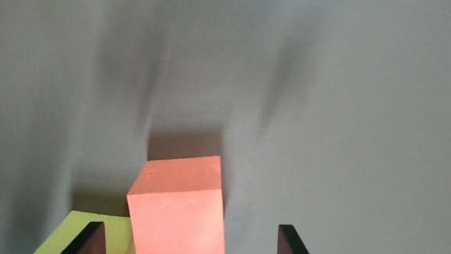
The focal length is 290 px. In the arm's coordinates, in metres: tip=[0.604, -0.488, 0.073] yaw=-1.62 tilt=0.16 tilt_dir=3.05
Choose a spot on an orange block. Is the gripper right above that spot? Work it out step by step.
Orange block: at (177, 225)
Where the gripper would land: (194, 223)
Gap right in the picture: about -0.011 m
Gap up in the picture: about -0.002 m
Picture right, in the arm's axes = (cos(yaw), sin(yaw)) = (cos(-1.62), sin(-1.62)) = (-0.049, -0.999)
Picture up, in the arm's axes = (-sin(yaw), cos(yaw)) = (0.999, -0.049)
Move = gap right * picture right + gap up * picture up = -0.011 * (-0.049, -0.999) + (-0.002) * (0.999, -0.049) = (-0.001, 0.011) m
Target = tip + move = (0.604, -0.488) + (-0.001, 0.011) = (0.603, -0.477) m
Length of the move = sqrt((-0.001)^2 + 0.011^2) = 0.011 m
Lined up (within 0.02 m)? 0.011 < 0.02, so yes
